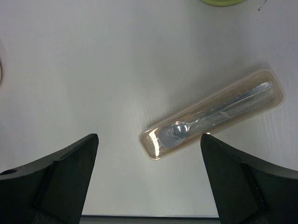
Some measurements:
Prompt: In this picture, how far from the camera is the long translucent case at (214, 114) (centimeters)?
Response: About 25.4cm.

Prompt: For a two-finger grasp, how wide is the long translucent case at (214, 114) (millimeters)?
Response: About 49mm.

